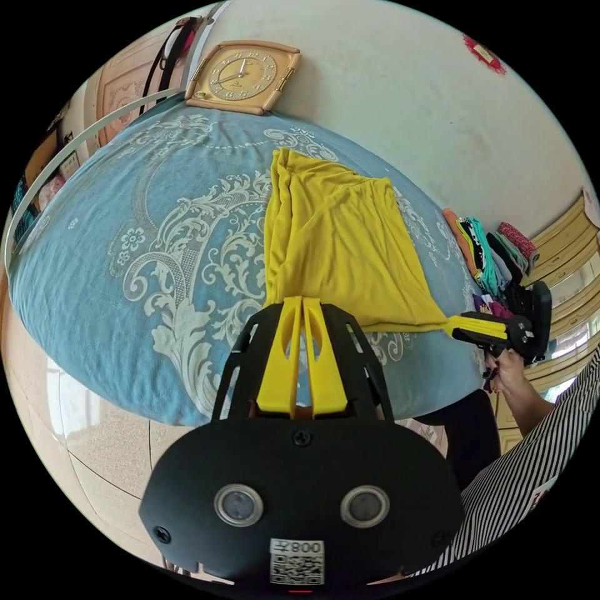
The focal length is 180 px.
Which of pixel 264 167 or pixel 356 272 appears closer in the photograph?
pixel 356 272

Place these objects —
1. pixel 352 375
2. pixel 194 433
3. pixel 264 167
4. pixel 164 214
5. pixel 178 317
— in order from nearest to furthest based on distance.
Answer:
pixel 194 433
pixel 352 375
pixel 178 317
pixel 164 214
pixel 264 167

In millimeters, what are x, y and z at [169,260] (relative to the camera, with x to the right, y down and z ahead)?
(-166, -55, 179)

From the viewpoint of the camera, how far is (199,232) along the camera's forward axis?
207mm

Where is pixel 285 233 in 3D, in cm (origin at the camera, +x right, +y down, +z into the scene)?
(-2.3, -9.6, 22.5)

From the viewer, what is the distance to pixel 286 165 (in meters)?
0.300

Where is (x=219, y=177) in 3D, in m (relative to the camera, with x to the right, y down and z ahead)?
(-0.153, -0.234, 0.252)

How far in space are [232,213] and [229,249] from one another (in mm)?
71

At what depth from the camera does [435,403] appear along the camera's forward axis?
0.878ft

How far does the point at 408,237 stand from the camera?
371mm

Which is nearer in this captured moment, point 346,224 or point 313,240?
point 313,240

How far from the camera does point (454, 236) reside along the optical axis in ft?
2.320

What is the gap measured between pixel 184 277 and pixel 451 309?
0.617 m

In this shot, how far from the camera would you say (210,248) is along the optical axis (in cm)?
20.6

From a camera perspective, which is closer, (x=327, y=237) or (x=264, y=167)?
(x=327, y=237)

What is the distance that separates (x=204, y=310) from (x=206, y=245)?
0.090 m

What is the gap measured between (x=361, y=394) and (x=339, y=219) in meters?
0.291

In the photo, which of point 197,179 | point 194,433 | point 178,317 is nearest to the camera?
point 194,433

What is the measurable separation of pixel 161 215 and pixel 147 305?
142 millimetres

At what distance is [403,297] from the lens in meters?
0.287

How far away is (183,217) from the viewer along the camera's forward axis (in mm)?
204

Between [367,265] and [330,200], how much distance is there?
0.456ft

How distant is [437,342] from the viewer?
32.1cm
